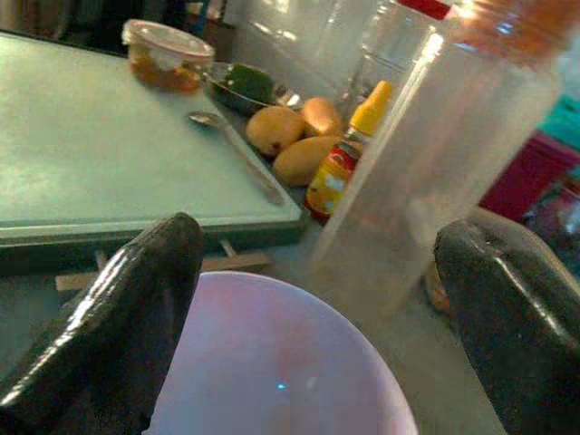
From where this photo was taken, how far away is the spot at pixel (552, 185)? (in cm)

I'd say 41.6 cm.

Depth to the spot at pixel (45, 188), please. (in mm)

It's roughly 266 mm from the lens.

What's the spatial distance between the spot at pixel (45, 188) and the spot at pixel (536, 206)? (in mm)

roughly 535 mm

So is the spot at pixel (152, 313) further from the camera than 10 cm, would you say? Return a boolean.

False

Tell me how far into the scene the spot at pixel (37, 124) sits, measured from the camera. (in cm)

The spot at pixel (37, 124) sits about 33.0 cm away.

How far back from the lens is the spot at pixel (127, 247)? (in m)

Maybe 0.074 m.

